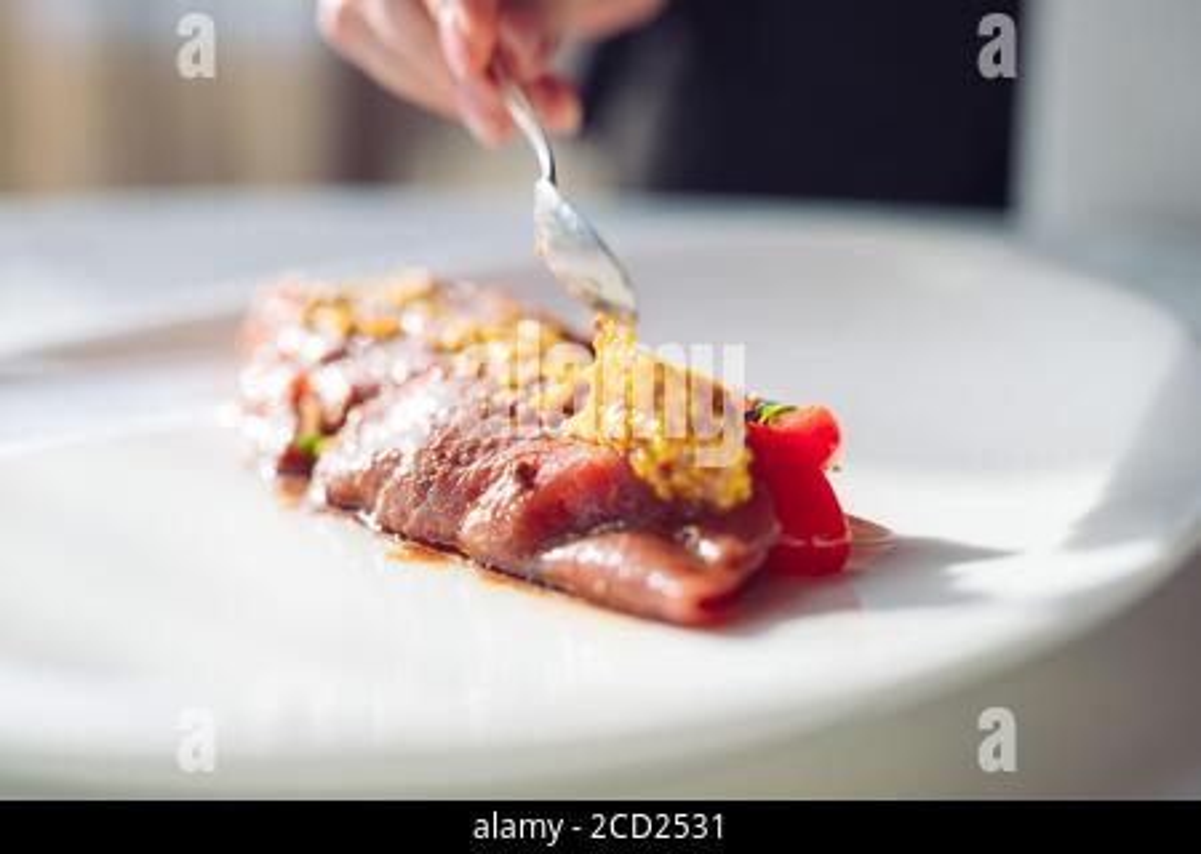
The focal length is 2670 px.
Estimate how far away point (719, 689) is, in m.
0.54
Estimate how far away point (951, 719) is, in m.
0.56
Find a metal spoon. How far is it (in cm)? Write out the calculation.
Position in the image: (569, 228)
Opposite edges: (495, 70), (617, 318)
Apparent size = √((617 − 495)² + (318 − 70)²) = 276 px
Actual size ≈ 6.9 cm
Distance from the camera = focal length × actual size ÷ apparent size = 2670 × 6.9 ÷ 276 = 66.8 cm
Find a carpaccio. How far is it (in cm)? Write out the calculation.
Position in the image: (500, 444)
Opposite edges: (244, 337), (767, 551)
Apparent size = √((767 − 244)² + (551 − 337)²) = 565 px
Actual size ≈ 14.0 cm
Distance from the camera = focal length × actual size ÷ apparent size = 2670 × 14.0 ÷ 565 = 66.2 cm
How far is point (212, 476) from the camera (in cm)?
70.4
